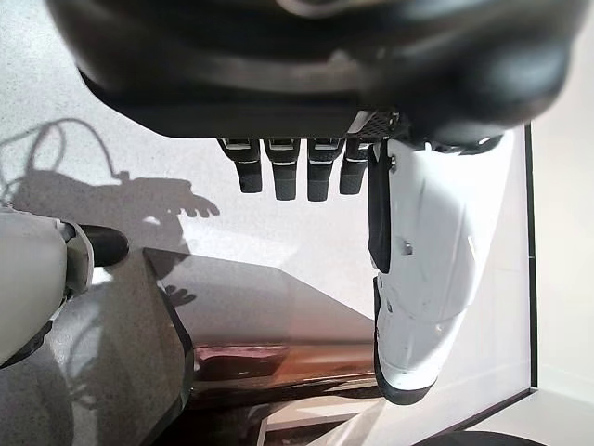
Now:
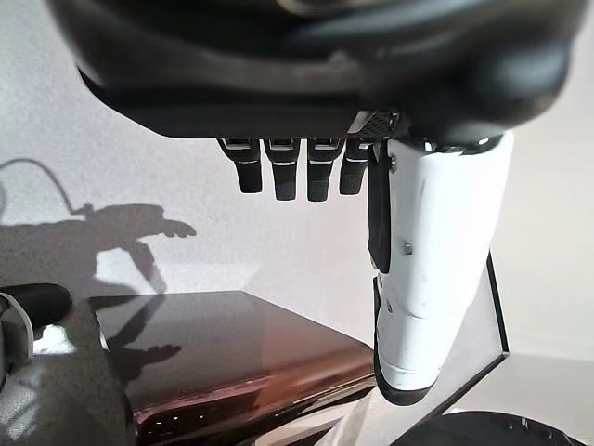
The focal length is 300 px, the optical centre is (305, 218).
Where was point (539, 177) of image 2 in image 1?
out of view
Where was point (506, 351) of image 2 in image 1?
[534, 386]
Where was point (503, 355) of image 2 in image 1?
[530, 389]
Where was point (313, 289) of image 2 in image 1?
[345, 281]
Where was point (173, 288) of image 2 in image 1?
[216, 253]
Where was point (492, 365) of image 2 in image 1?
[517, 397]
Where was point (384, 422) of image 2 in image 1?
[395, 428]
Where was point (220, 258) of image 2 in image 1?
[262, 234]
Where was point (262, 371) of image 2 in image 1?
[304, 339]
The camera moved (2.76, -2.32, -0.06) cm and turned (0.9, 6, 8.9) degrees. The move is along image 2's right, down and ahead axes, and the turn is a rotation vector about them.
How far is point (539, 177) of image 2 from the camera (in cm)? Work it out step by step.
Same point in image 1: out of view, so can't triangulate
Depth by eye ≈ 142.5 cm
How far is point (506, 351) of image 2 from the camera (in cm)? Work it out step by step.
Same point in image 1: (534, 386)
Lens distortion: small
With the camera's turn undone = (534, 386) rotated by (-0.9, -6, -8.9) degrees = (511, 347)
Parallax in x = 511 - 506 = 5 px, too small to triangulate
Depth by eye ≈ 158.0 cm
